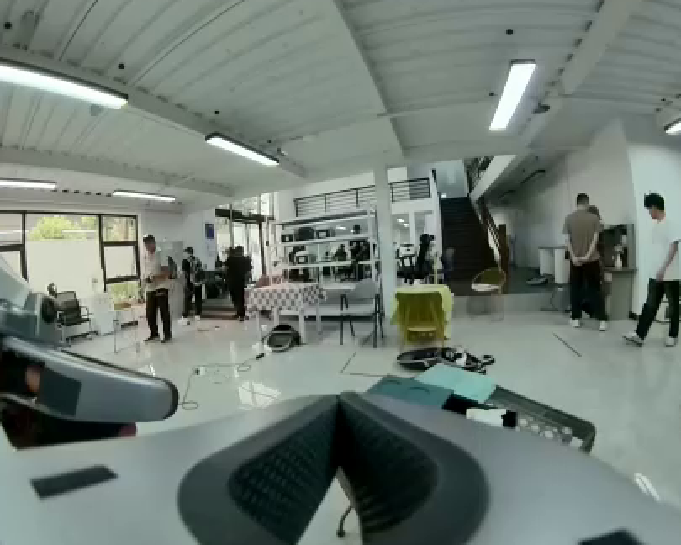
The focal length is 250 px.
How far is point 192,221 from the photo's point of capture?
551.0 cm

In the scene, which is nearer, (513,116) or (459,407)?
(459,407)

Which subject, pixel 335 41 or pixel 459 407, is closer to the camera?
pixel 459 407

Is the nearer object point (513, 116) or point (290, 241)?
point (513, 116)

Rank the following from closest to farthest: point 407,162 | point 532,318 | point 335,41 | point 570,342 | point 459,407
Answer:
point 459,407 → point 335,41 → point 570,342 → point 532,318 → point 407,162

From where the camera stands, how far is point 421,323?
2.839 metres

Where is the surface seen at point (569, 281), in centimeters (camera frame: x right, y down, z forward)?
(427.1, 18.4, 382.4)

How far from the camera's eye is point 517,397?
2.290ft

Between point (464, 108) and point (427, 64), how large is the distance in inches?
42.79

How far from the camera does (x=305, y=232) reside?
451.3 cm

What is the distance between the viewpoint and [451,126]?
10.715 ft

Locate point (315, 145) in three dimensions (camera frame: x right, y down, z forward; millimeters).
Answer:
(-391, -1986, 3714)

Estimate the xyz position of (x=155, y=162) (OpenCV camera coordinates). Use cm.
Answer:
(-298.5, -177.7, 337.4)

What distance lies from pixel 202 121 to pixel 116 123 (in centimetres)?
106.6

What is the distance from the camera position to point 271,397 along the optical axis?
204.9 centimetres

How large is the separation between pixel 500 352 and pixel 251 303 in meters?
3.213

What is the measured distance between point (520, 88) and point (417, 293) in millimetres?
2179

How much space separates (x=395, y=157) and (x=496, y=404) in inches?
166.44

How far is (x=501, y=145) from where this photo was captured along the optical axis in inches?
137.73

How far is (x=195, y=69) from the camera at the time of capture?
5.682ft

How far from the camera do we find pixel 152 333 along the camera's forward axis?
3743mm

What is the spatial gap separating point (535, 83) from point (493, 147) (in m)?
1.591

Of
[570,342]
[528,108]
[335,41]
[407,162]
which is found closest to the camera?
[335,41]
